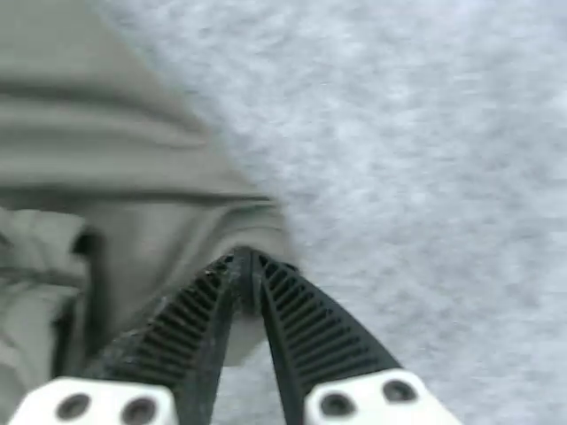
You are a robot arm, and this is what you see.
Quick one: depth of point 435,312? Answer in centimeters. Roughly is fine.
About 19 centimeters
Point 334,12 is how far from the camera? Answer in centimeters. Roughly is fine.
About 14 centimeters
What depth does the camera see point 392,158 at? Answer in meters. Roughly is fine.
About 0.16 meters
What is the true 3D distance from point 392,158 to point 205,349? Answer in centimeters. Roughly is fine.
About 11 centimeters
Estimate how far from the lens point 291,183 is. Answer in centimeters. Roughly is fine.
About 16 centimeters
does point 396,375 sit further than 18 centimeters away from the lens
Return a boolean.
False
